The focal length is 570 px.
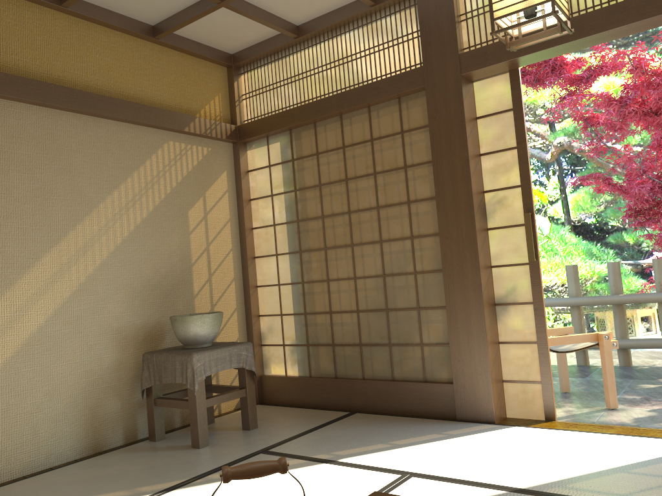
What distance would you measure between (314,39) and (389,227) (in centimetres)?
165

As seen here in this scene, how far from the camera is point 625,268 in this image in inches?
345

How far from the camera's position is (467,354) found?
3675 millimetres

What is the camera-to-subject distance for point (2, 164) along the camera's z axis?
341 centimetres

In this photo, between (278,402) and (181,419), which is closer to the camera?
(181,419)

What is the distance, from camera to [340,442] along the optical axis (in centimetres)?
344

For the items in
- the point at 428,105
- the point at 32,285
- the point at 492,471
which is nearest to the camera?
the point at 492,471

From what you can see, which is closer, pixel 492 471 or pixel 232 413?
pixel 492 471

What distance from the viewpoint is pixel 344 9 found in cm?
424

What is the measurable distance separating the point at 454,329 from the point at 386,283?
639mm

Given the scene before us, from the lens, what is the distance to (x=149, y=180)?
423 cm

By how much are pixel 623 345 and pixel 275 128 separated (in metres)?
3.91

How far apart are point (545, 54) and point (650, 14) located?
0.58 meters

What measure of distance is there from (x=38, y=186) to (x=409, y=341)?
8.63ft

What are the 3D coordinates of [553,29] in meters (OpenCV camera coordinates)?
(0.80, -0.78, 2.05)

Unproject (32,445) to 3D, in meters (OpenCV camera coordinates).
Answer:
(-1.76, 1.17, 3.38)

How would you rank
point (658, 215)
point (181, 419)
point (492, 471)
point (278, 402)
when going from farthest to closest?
point (658, 215) > point (278, 402) > point (181, 419) > point (492, 471)

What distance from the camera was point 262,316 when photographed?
4.87 m

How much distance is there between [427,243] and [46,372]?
256 cm

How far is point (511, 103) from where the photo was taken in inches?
146

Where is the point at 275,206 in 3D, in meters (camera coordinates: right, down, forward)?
(-0.47, -0.34, 4.79)

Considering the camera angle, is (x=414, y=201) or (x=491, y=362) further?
(x=414, y=201)

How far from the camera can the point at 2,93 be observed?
3.38 metres
